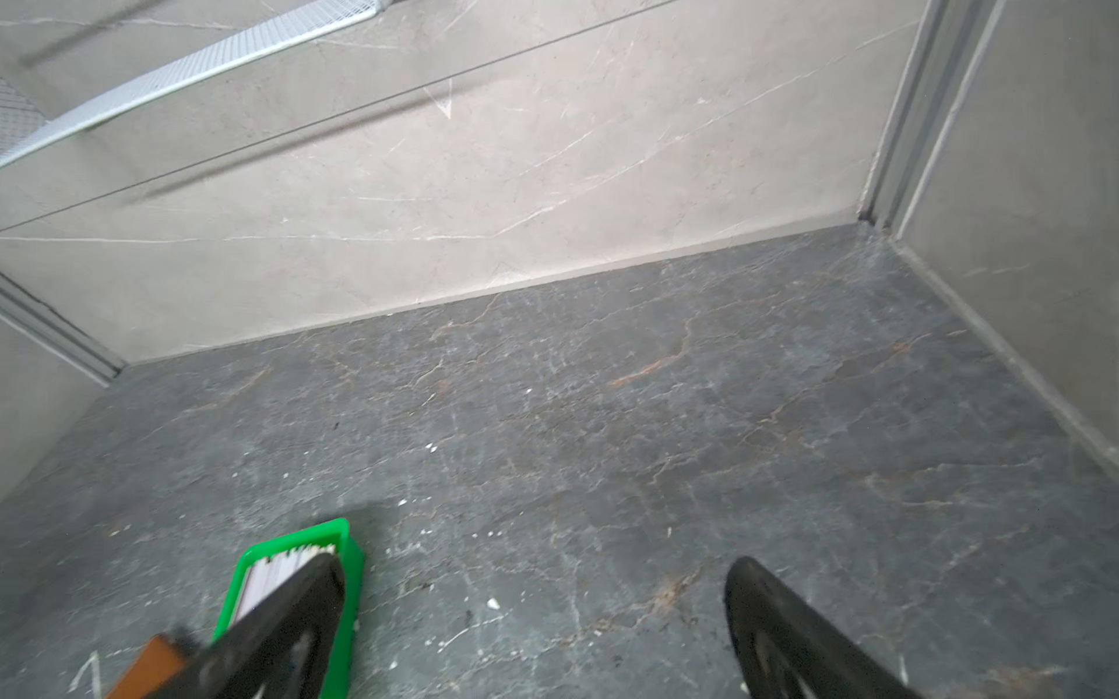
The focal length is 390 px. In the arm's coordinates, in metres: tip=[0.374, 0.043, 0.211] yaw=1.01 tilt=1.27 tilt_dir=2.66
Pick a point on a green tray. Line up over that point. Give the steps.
Green tray: pixel (332, 532)
Spot straight below the gripper: (614, 694)
Gap right in the picture ~ -0.201 m
Gap up in the picture ~ 0.096 m
Picture right, in the arm's axes = (cos(yaw), sin(yaw)) = (cos(1.01), sin(1.01)) = (0.532, 0.847)
Picture up, in the arm's axes = (-sin(yaw), cos(yaw)) = (-0.847, 0.532)
Move = gap right * picture right + gap up * picture up = -0.201 * (0.532, 0.847) + 0.096 * (-0.847, 0.532) = (-0.188, -0.119) m
Goal = tip + move = (0.374, 0.043) + (-0.188, -0.119) = (0.186, -0.076) m
Distance to move = sqrt((-0.188)**2 + (-0.119)**2) = 0.222 m
Lined up already (within 0.02 m)? 0.222 >= 0.02, so no
